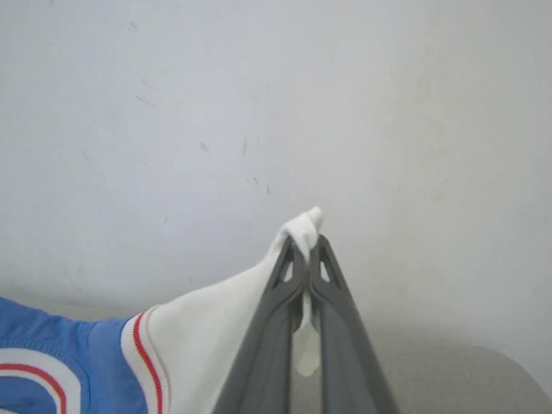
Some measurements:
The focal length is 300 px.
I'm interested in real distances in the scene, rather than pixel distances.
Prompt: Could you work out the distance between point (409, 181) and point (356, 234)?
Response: 11.7 cm

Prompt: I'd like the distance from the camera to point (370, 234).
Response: 46.2 cm

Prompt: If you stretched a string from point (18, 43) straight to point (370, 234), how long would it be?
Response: 58.1 cm

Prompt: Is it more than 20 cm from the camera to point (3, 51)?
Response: Yes

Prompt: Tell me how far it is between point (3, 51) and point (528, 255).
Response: 84.1 cm

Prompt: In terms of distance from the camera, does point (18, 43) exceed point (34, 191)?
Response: No

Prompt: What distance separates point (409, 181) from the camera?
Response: 41.8 cm

